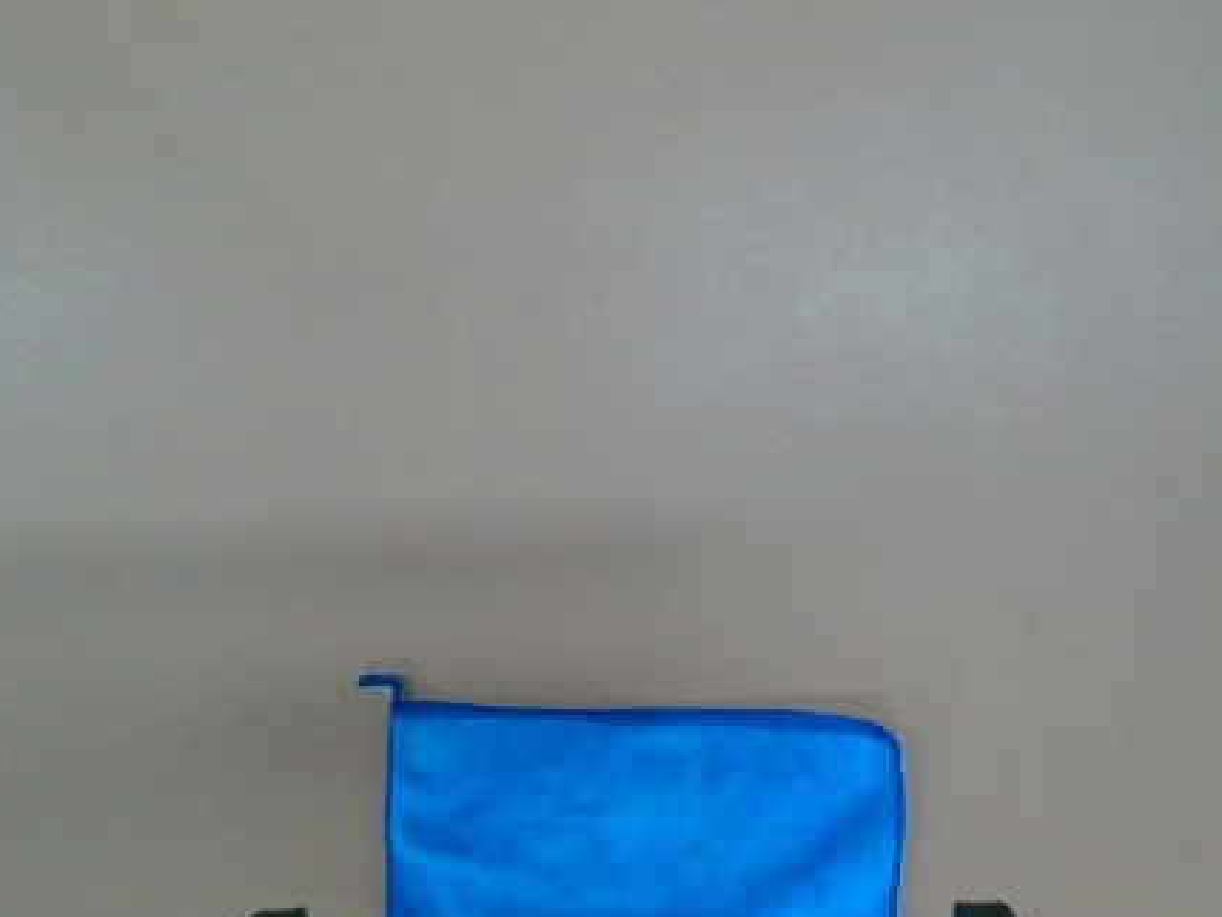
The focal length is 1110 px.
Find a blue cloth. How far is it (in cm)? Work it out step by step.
Location: (648, 832)
Endpoints: (387, 809), (901, 848)
Apparent size = sqrt((901 - 387)^2 + (848 - 809)^2) = 515 px
Physical size: about 30.0 cm
Distance from the camera = focal length * physical size / apparent size = 1110 * 30.0 / 515 = 64.7 cm
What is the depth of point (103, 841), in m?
0.651
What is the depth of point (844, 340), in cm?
60.4
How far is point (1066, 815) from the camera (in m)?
0.638
